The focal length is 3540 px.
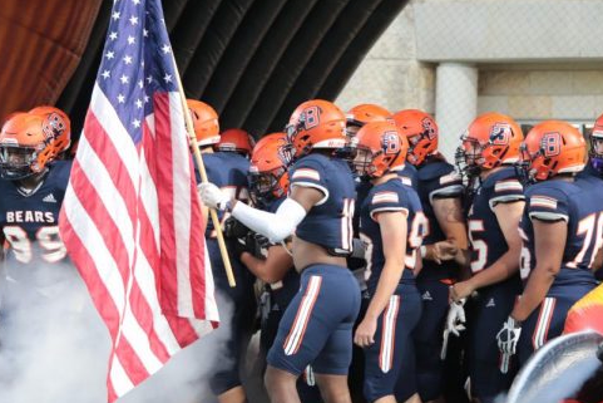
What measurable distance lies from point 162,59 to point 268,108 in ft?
41.1

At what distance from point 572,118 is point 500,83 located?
129cm

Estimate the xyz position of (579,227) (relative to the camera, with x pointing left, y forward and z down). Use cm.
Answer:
(-135, 1725, 13)

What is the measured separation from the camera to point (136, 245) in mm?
16735

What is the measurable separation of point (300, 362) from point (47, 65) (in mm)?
6378

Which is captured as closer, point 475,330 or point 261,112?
point 475,330

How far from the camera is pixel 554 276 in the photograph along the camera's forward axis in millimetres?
17307

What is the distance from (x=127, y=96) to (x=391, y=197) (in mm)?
1454

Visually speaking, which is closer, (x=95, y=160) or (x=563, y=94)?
(x=95, y=160)

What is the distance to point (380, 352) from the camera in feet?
57.2

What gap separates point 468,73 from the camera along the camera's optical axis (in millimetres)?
43392

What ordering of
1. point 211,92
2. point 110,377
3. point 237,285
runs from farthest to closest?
point 211,92 → point 237,285 → point 110,377

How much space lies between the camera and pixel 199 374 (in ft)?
61.2

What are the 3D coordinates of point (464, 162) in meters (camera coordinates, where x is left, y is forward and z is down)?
(-0.89, 19.44, -0.21)

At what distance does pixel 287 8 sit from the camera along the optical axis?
2891 cm

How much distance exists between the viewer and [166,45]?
1717 centimetres

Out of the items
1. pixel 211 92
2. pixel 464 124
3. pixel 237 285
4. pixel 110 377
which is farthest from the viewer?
pixel 464 124

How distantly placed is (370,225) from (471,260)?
3.07ft

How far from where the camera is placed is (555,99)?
43573mm

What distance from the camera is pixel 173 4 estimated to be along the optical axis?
27.0 metres

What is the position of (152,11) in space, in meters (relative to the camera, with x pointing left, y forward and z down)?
(0.72, 17.22, -0.92)

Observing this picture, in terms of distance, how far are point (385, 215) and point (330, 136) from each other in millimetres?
487
